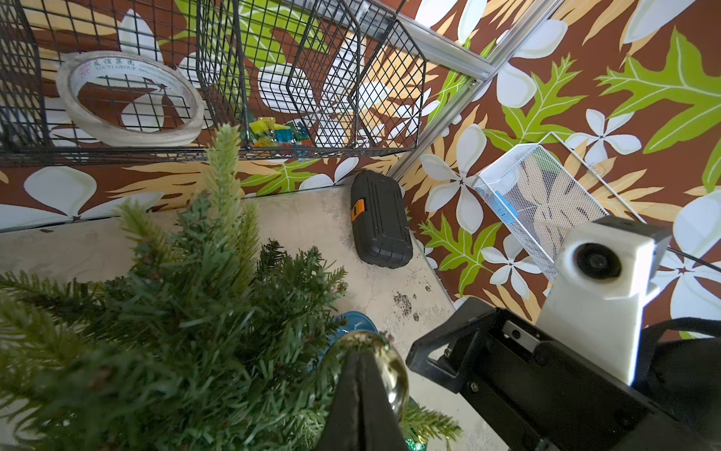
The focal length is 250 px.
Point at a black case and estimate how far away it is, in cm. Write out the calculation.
Position in the image: (381, 235)
Edge pixels: (368, 170), (388, 267)
Apparent size = √((388 − 368)² + (267 − 170)²) = 99 px
Real size ≈ 25.2 cm
Distance from the camera = focal length × real size / apparent size = 250 × 25.2 / 99 = 63.6 cm
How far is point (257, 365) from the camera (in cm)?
11.3
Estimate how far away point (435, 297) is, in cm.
68.8
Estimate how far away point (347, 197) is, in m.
0.705
